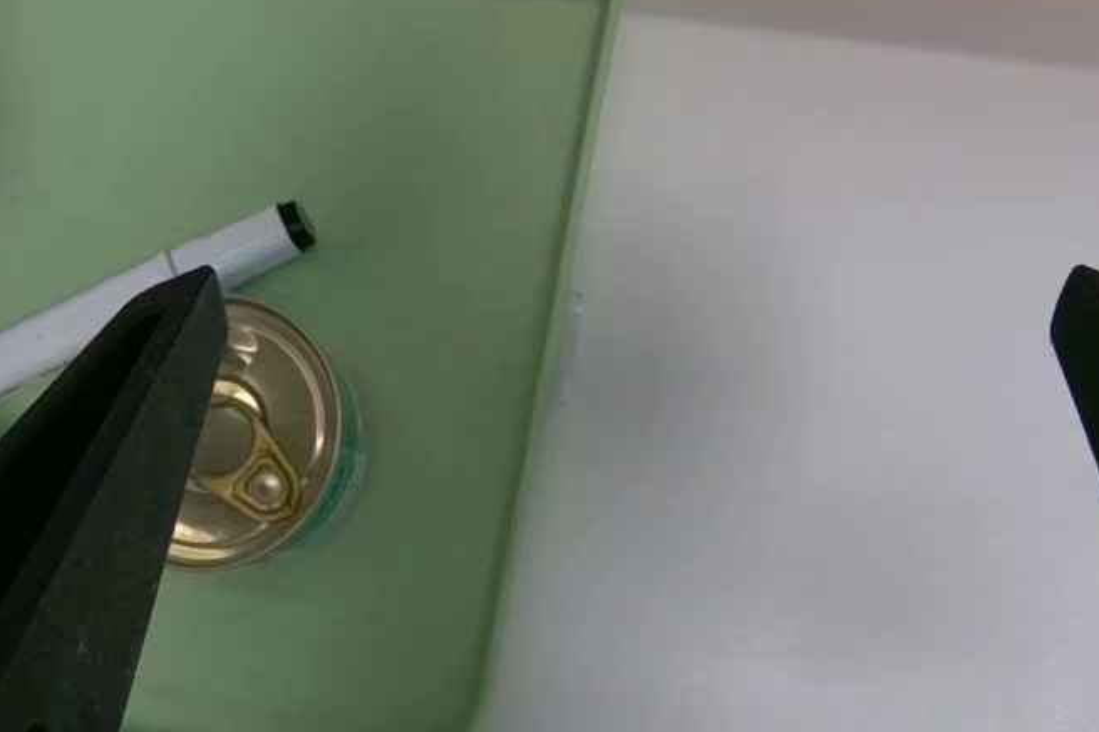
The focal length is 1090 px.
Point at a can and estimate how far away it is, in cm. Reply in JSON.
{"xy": [283, 458], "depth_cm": 25.8}
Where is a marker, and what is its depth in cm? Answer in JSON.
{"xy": [30, 349], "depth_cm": 29.2}
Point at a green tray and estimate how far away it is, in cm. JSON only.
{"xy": [216, 14], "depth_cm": 32.4}
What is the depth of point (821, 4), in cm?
30.9
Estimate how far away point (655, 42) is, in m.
0.311
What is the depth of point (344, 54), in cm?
31.7
